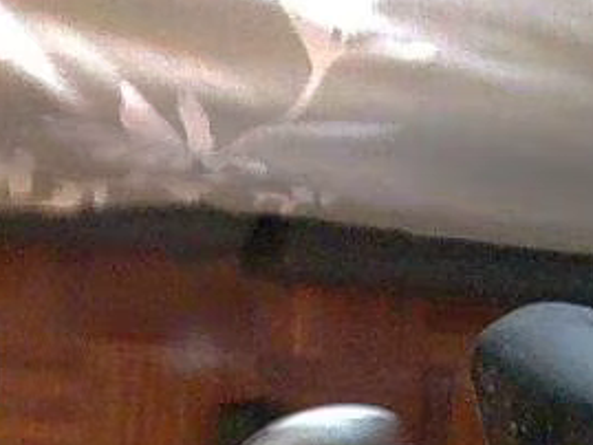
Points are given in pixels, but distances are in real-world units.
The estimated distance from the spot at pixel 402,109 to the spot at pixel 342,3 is 0.038 metres.
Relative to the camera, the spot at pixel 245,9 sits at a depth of 0.245 metres.
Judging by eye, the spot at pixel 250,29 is 0.248 metres from the camera.
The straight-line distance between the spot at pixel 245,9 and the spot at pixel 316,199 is 0.082 metres.
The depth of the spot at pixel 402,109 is 0.268 metres.
